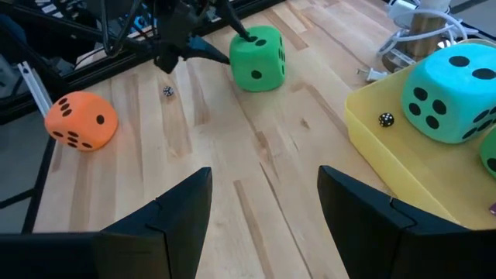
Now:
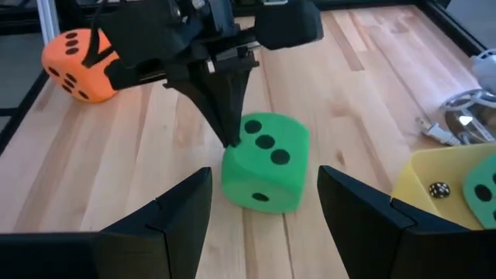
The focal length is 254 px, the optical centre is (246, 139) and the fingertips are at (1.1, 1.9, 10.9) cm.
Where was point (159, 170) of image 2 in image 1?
[163, 182]
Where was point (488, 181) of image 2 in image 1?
[413, 98]
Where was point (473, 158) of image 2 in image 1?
[400, 82]
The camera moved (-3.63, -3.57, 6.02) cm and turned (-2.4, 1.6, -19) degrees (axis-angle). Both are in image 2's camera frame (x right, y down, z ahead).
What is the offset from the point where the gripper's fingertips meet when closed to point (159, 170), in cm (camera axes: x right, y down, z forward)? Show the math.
Match in image 1: (163, 182)
Lens distortion: small
Without the rotation = (163, 182) rotated by (2.4, -1.6, 19) degrees = (148, 141)
Parallax in y = 141 - 170 = -29 px
Pixels from centre = 141 - 139 = 2 px
Depth = (focal length * move down - pixels from centre * move ahead) / parallax = (254 * (-3.57) - 2 * 6.02) / (-29) = (-906.78 - 12.04) / (-29) = -918.82 / (-29) = 31.7 cm
Right of the camera = (x - centre x) * depth / focal length = (159 - 246) * 31.7 / 254 = -10.9 cm
Down from the camera = (y - centre y) * depth / focal length = (170 - 139) * 31.7 / 254 = 3.9 cm
Offset = (right, down, depth) - fingertips = (-10.9, 3.9, 31.7) - (1.1, 1.9, 10.9) = (-12.0, 2.0, 20.8) cm
Between the fingers? no
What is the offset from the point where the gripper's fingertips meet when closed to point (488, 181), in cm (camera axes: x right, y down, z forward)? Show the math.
Match in image 1: (413, 98)
Lens distortion: small
Without the rotation = (413, 98) rotated by (2.4, -1.6, 19) degrees = (409, 143)
Parallax in x = 409 - 488 = -79 px
Pixels from centre = 409 - 246 = 163 px
Depth = (focal length * move right - pixels from centre * move ahead) / parallax = (254 * (-3.63) - 163 * 6.02) / (-79) = (-922.02 - 981.26) / (-79) = -1903.28 / (-79) = 24.1 cm
Right of the camera: about 23.3 cm
Down from the camera: about 4.1 cm
Offset = (right, down, depth) - fingertips = (23.3, 4.1, 24.1) - (1.1, 1.9, 10.9) = (22.2, 2.2, 13.2) cm
Between the fingers? no
